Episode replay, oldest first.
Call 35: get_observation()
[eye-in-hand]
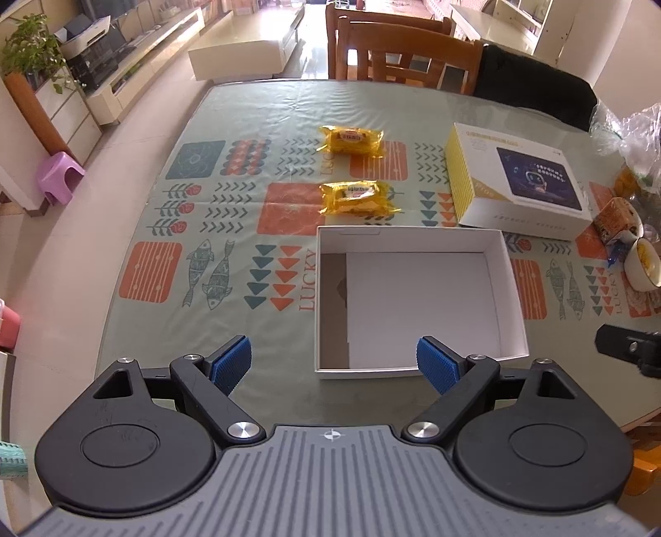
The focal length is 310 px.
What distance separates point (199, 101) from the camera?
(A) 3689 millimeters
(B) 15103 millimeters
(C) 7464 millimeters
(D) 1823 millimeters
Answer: D
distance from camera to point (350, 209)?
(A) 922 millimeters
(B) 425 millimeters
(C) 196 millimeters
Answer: B
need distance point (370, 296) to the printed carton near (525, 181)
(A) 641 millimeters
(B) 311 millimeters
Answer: B
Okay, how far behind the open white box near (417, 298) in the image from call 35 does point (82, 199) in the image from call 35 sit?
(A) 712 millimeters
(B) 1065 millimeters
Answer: B
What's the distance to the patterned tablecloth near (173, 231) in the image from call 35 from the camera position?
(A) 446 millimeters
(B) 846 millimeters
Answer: A
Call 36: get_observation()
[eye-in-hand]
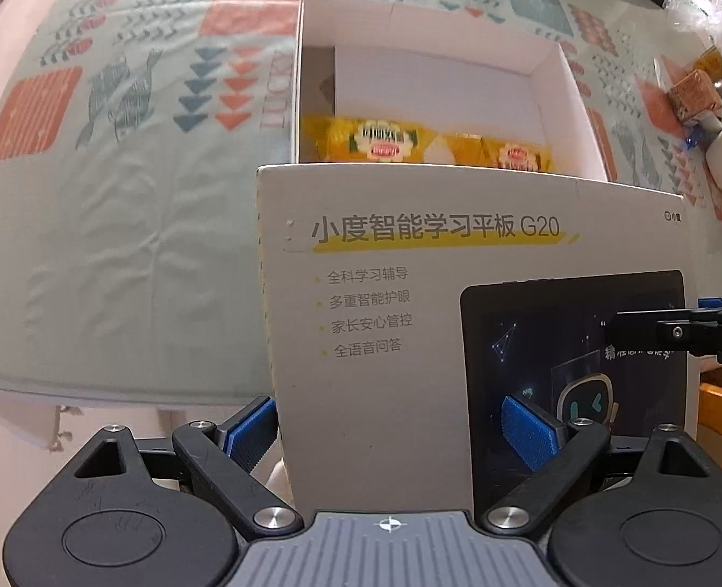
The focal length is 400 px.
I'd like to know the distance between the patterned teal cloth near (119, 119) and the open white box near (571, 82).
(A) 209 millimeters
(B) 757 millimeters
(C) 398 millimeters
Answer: C
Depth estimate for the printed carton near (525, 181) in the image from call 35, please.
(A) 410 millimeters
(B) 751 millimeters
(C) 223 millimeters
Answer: A
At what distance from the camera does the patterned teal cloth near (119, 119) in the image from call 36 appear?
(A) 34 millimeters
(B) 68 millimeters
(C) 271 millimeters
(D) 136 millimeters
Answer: C
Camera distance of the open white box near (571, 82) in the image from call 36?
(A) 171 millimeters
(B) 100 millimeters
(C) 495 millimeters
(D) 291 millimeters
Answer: D
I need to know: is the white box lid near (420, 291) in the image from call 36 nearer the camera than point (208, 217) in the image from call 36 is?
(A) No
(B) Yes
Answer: B
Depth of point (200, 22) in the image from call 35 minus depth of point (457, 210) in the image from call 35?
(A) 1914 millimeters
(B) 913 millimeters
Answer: A
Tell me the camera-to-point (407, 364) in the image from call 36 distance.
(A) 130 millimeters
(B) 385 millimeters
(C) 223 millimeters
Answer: A
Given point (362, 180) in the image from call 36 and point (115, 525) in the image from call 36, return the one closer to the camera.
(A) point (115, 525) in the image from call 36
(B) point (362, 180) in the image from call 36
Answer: A
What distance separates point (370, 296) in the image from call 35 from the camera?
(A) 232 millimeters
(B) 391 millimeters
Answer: B
